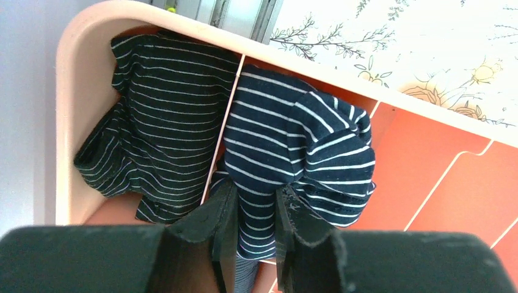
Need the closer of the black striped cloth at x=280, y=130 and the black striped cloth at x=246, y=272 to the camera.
black striped cloth at x=280, y=130
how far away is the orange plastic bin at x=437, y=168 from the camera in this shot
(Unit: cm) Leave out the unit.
15.6
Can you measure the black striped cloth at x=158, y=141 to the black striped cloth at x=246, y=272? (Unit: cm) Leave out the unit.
10.0
